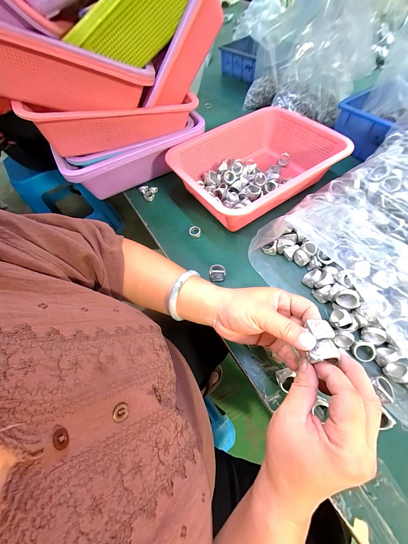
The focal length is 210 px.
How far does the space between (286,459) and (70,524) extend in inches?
5.76

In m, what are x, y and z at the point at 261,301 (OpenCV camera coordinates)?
(0.059, 0.031, 0.216)

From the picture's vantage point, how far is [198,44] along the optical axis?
37.2cm

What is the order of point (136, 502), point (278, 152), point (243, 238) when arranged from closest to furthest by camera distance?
point (136, 502), point (243, 238), point (278, 152)

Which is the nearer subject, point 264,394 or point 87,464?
point 87,464

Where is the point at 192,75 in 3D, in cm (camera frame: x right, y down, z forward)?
(-2.3, -39.6, 42.0)

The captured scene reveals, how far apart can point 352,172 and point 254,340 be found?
0.346 metres

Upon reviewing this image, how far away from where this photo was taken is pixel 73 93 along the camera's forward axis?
302mm

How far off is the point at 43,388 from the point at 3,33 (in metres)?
0.382

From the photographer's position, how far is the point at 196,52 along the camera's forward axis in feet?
1.250

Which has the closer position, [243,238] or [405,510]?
[405,510]

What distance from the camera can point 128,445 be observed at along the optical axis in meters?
0.163

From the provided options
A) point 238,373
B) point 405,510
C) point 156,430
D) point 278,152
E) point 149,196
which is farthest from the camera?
point 238,373

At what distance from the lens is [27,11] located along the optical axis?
0.226 m

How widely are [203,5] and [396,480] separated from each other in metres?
0.697

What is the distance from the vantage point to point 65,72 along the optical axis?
10.98 inches

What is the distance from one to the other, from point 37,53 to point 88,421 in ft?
1.357

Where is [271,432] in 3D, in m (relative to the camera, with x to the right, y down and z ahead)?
(0.058, 0.138, 0.180)

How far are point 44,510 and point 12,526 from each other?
0.67 inches

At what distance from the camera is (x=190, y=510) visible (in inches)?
6.42

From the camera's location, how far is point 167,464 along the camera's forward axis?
0.568 ft

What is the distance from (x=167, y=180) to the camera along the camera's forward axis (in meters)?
0.484

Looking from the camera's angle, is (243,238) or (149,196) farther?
(149,196)
